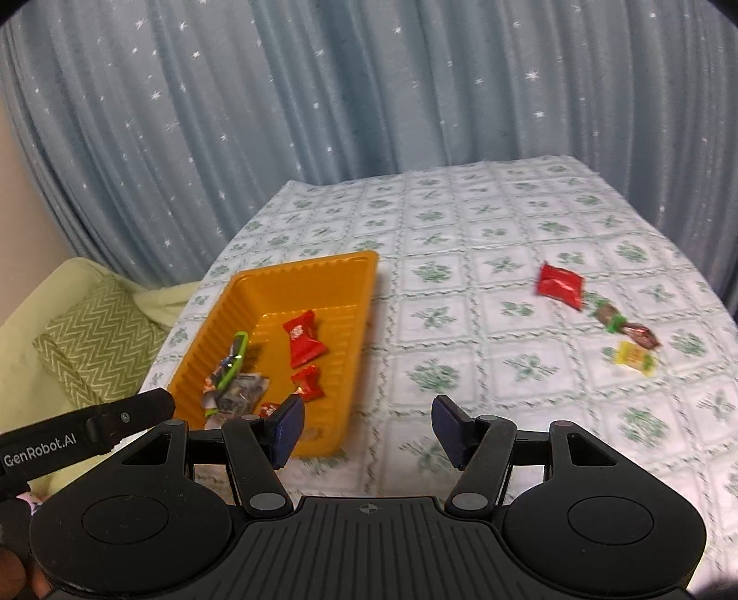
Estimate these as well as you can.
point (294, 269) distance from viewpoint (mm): 455
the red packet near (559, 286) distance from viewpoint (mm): 360
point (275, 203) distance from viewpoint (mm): 822
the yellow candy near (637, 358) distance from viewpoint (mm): 273
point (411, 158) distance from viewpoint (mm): 800
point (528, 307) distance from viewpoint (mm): 380
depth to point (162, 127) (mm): 765
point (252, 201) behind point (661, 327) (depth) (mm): 672
